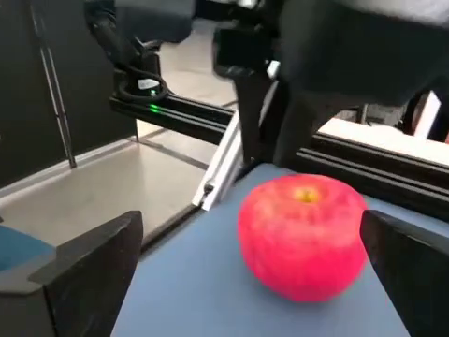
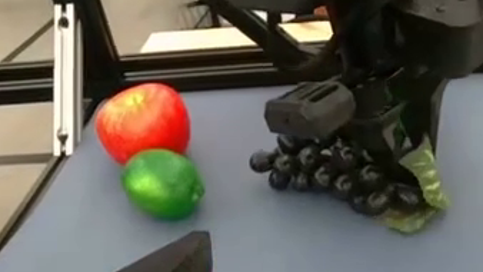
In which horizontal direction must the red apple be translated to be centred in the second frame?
right
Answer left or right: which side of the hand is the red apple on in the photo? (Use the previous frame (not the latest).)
right
